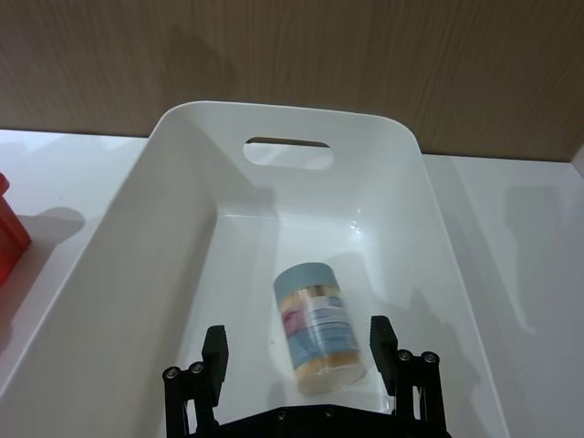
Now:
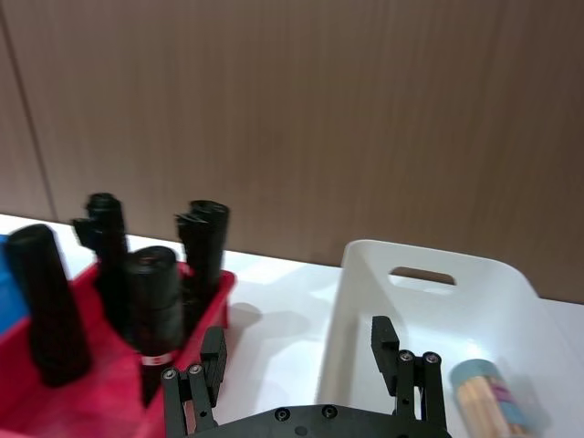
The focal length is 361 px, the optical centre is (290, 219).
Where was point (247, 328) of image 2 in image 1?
[60, 243]
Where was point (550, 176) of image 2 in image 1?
out of view
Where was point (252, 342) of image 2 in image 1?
[63, 263]
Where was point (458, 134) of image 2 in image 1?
out of view
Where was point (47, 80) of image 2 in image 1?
out of view
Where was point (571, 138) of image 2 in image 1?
out of view
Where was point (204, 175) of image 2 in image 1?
out of view
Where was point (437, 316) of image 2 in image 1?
[313, 196]
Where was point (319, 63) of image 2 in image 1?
out of view
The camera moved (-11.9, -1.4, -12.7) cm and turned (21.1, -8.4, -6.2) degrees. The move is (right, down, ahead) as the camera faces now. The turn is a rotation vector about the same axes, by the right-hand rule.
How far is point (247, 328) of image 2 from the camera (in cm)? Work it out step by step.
In image 1: (60, 243)
Lens distortion: small
Corrected for the turn = (60, 243) rotated by (-21.1, 8.4, 6.2) degrees = (105, 355)
Parallax in x = 105 − 247 = -142 px
Pixels from centre = 105 − 290 = -185 px
Depth = (focal length × move right − pixels from centre × move ahead) / parallax = (361 × (-11.9) − (-185) × (-12.7)) / (-142) = (-4295.9 − 2349.5) / (-142) = -6645.4 / (-142) = 46.8 cm
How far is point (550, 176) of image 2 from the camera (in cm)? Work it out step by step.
In image 1: out of view, so can't triangulate
Depth ≈ 48.1 cm
